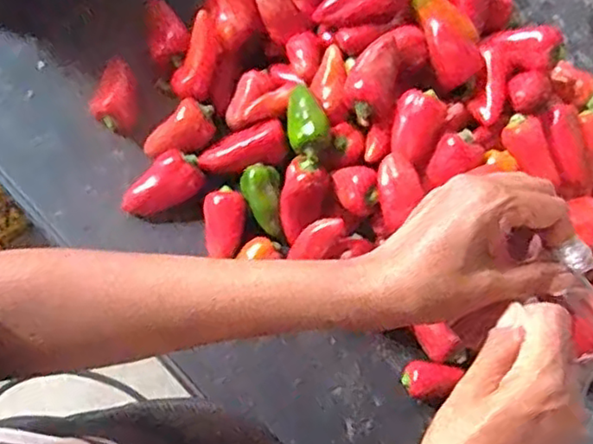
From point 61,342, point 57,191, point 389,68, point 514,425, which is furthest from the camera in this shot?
point 57,191

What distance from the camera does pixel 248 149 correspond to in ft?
2.253

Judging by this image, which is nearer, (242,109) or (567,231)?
(567,231)

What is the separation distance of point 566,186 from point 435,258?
37.5 centimetres

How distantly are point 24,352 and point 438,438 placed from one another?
0.728 feet

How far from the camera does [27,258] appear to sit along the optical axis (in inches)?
13.90

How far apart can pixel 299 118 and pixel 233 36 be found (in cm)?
14.5

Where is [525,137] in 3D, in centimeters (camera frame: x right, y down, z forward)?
(22.5, -8.1, 64.3)

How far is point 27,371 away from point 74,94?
455 millimetres

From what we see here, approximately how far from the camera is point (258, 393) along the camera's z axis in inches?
25.06

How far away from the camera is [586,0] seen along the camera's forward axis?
795 millimetres

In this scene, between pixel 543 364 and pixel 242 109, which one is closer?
pixel 543 364

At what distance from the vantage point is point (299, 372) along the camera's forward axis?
646mm

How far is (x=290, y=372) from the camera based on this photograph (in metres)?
0.646

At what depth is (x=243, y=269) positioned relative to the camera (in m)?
0.362

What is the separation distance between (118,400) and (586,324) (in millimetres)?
329

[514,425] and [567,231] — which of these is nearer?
[514,425]

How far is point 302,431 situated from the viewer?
0.629m

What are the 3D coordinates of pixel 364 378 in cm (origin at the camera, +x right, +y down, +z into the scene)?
(6.9, 16.1, 64.6)

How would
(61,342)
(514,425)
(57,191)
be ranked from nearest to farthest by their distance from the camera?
(514,425), (61,342), (57,191)

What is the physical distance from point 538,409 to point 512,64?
0.474m

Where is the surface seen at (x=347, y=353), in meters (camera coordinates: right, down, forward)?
(0.053, 0.137, 0.652)

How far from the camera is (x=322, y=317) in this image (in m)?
0.355
